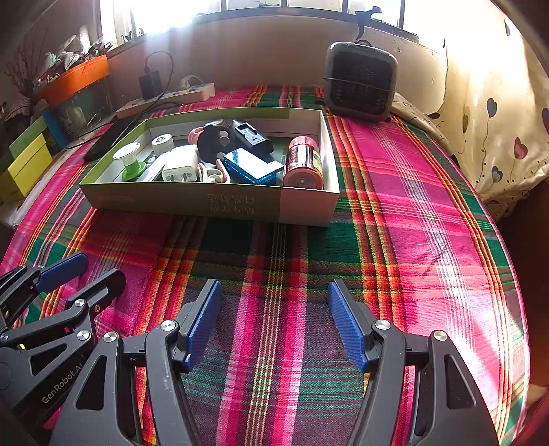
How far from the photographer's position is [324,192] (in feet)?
0.418

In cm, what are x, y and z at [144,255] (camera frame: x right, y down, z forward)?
(-9.8, 2.0, 14.0)

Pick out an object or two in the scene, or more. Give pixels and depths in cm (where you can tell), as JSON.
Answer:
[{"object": "patterned cushion", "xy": [498, 137]}, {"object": "shallow green cardboard box", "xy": [206, 202], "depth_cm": 14.5}, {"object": "green-and-white spool", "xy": [130, 161], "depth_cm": 18.0}, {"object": "white charger", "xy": [180, 165], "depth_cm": 17.1}, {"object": "red-capped jar", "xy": [304, 163], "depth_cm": 15.1}, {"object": "small grey heater", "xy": [360, 81], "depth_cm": 24.8}]

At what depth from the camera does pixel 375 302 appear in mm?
118

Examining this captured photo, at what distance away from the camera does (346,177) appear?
0.637 feet

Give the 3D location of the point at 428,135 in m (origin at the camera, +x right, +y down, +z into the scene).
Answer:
(0.301, -0.184, 0.299)

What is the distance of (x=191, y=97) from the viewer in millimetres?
358

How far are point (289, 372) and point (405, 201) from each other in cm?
17.8

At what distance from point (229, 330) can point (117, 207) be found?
0.155 metres

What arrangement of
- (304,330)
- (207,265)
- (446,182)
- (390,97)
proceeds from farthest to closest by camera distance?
(390,97), (446,182), (207,265), (304,330)

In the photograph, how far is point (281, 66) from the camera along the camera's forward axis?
393mm

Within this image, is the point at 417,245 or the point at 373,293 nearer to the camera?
the point at 373,293

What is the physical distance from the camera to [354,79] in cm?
25.0

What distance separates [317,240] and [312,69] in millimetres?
460

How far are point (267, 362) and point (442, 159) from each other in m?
0.359

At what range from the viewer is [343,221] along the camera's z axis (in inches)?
6.25

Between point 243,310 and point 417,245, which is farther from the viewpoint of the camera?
point 417,245

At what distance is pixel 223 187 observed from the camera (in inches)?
5.21
